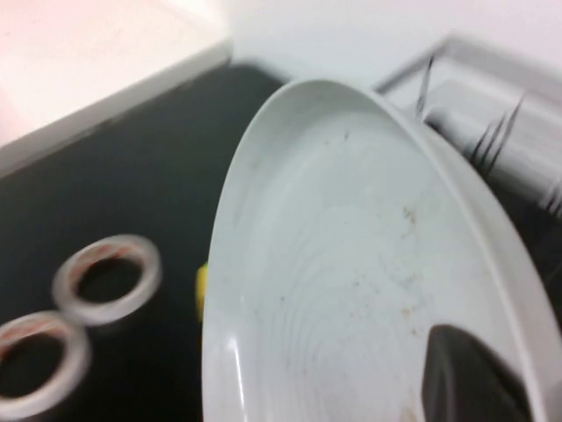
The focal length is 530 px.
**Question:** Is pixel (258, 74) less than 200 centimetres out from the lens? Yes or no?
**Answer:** yes

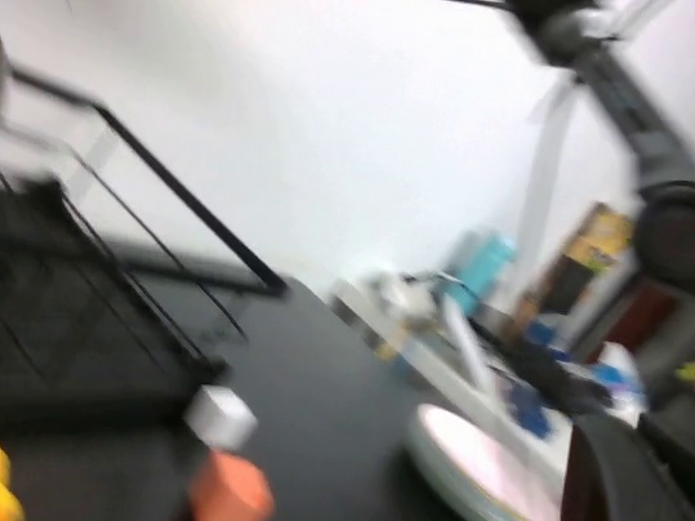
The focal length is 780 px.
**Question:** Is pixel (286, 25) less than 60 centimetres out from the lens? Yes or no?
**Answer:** no

